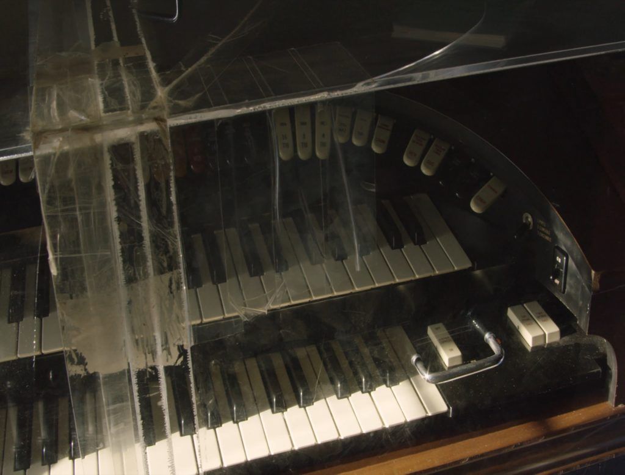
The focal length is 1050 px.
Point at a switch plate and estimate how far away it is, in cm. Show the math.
Pixel: (559, 268)
Endpoints: (558, 247), (561, 292)
Size in the image = √((561 - 558)² + (292 - 247)²) = 45 px
True size ≈ 4.4 cm
Depth = focal length · true size / size in the image = 1050 · 4.4 / 45 = 102.7 cm
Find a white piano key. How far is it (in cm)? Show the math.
Pixel: (227, 424)
Endpoints: (213, 364), (235, 464)
Size in the image = √((235 - 213)² + (464 - 364)²) = 102 px
True size ≈ 10.4 cm
Depth = focal length · true size / size in the image = 1050 · 10.4 / 102 = 107.1 cm
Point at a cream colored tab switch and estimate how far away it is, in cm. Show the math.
Pixel: (284, 133)
Endpoints: (281, 108), (287, 159)
Size in the image = √((287 - 281)² + (159 - 108)²) = 51 px
True size ≈ 4.7 cm
Depth = focal length · true size / size in the image = 1050 · 4.7 / 51 = 96.8 cm
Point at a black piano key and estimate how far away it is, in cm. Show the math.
Pixel: (146, 407)
Endpoints: (141, 369), (150, 445)
Size in the image = √((150 - 141)² + (445 - 369)²) = 77 px
True size ≈ 6.9 cm
Depth = focal length · true size / size in the image = 1050 · 6.9 / 77 = 94.1 cm
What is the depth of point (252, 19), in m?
0.992
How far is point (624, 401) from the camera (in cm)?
113.6
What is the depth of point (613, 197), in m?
1.032
